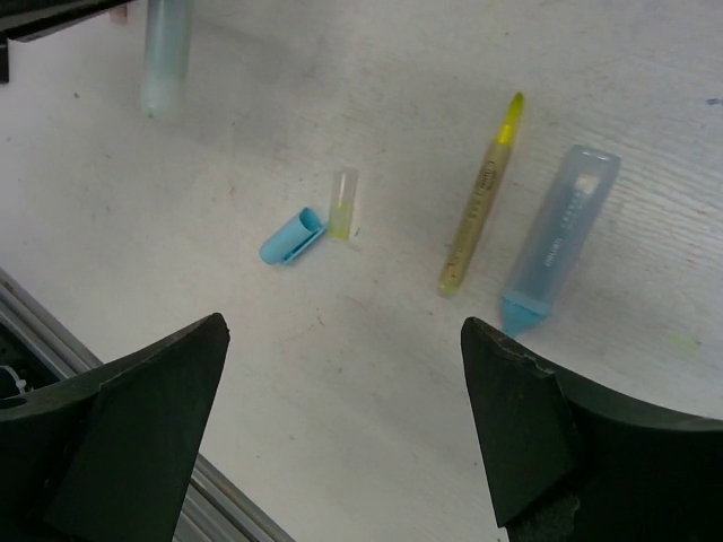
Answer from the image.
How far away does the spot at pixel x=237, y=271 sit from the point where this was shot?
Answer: It's about 0.314 m away.
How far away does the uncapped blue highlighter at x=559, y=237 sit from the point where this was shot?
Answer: It's about 0.202 m away.
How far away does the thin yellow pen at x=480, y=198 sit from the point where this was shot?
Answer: It's about 0.221 m away.
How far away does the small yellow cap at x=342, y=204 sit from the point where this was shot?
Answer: It's about 0.266 m away.
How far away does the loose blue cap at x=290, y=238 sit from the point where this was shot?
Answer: It's about 0.265 m away.
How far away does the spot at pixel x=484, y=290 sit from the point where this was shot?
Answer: It's about 0.235 m away.
